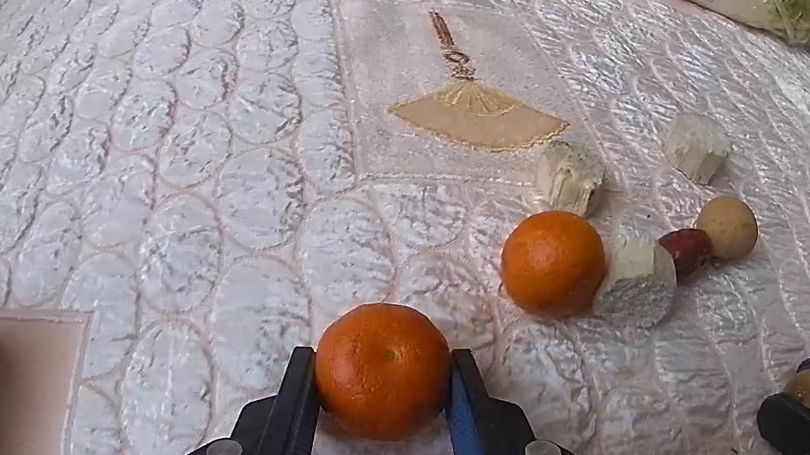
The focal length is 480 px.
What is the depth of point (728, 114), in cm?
21.5
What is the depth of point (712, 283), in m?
0.15
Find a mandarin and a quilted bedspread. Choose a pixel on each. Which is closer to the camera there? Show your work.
Mandarin: at (386, 373), depth: about 10.4 cm
Quilted bedspread: at (201, 180), depth: about 16.5 cm
Compare the depths: 10.4 < 16.5
Closer to the camera: mandarin
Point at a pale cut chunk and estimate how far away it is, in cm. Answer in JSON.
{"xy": [635, 282], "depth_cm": 12.8}
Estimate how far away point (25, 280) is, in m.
0.14
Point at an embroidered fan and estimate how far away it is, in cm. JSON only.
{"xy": [479, 114], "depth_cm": 19.2}
